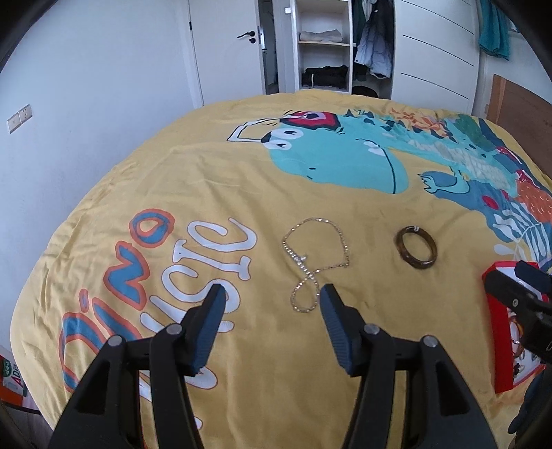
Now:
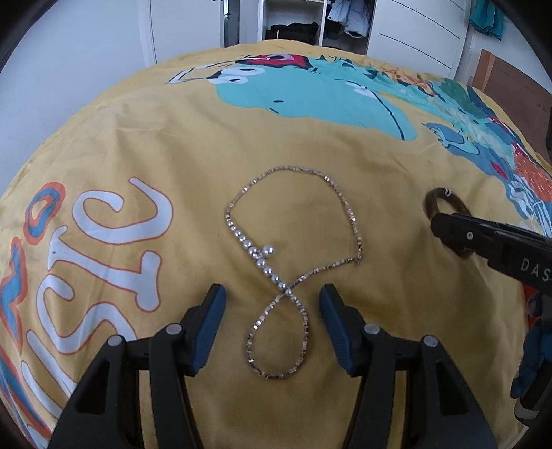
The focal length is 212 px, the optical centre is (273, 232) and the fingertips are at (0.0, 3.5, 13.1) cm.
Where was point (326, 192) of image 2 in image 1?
[334, 232]
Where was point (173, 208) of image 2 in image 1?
[257, 236]
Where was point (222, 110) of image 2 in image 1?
[276, 176]
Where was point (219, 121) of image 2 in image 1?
[276, 185]
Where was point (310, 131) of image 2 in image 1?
[330, 194]
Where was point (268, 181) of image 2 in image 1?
[305, 226]
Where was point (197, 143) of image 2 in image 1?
[264, 200]
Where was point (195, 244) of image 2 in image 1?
[268, 254]
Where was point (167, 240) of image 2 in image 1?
[254, 251]
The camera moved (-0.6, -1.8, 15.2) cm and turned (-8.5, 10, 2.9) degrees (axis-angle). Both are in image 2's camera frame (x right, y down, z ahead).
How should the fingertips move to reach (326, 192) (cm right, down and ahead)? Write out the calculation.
In image 1: (334, 232)
Lens distortion: too large to triangulate
Estimated depth ≈ 15.1 cm
Right of the camera ≈ 3.9 cm
Down from the camera ≈ -3.0 cm
From the fingertips = (right, down, depth) - fingertips = (3.9, -3.0, 15.1) - (0.0, 3.5, 13.1) = (3.9, -6.5, 2.0) cm
Would the fingertips close on that exact spot? no
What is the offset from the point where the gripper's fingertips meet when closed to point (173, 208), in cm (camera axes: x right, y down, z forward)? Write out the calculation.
In image 1: (257, 236)
Lens distortion: too large to triangulate
Estimated depth ≈ 13.4 cm
Right of the camera ≈ -6.8 cm
Down from the camera ≈ -1.7 cm
From the fingertips = (right, down, depth) - fingertips = (-6.8, -1.7, 13.4) - (0.0, 3.5, 13.1) = (-6.8, -5.2, 0.3) cm
Would the fingertips close on that exact spot? no
